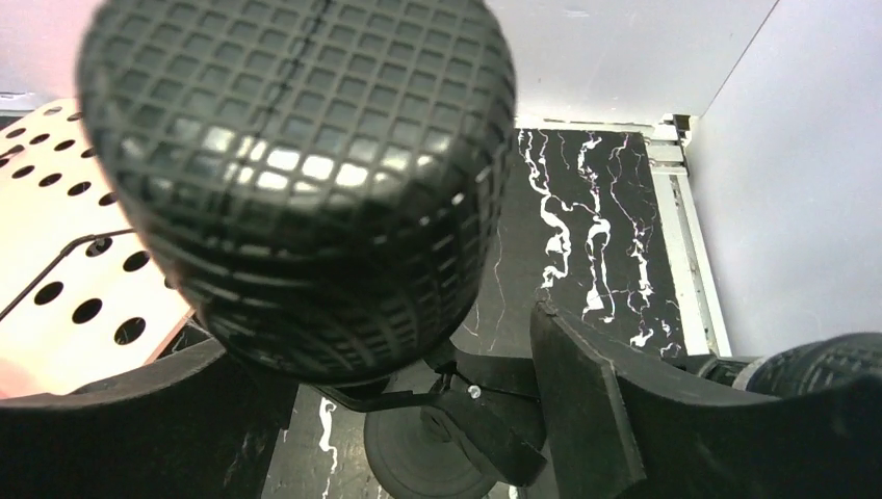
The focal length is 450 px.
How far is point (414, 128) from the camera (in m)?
0.056
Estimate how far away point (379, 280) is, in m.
0.060
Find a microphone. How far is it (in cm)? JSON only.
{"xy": [299, 122], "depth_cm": 5.4}
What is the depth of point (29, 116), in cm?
49.3
